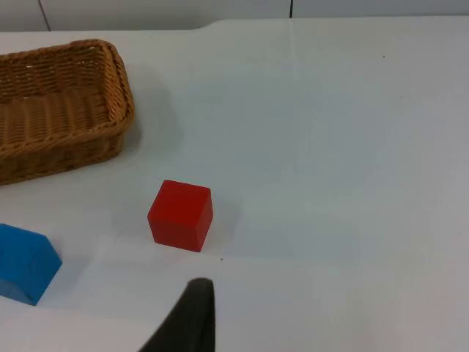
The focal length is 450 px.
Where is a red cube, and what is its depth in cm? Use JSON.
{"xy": [181, 214], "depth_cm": 42.2}
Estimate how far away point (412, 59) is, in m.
0.656
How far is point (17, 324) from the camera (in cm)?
40.7
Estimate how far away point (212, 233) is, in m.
0.467
